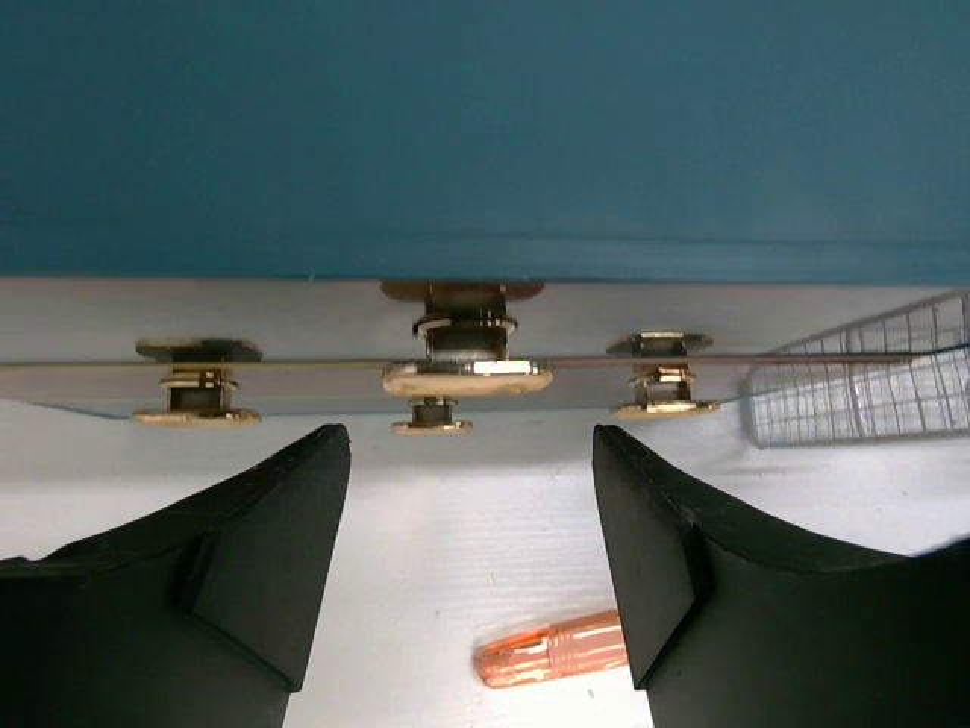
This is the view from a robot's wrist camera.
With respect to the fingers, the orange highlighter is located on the right.
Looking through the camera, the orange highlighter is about 308 mm away.
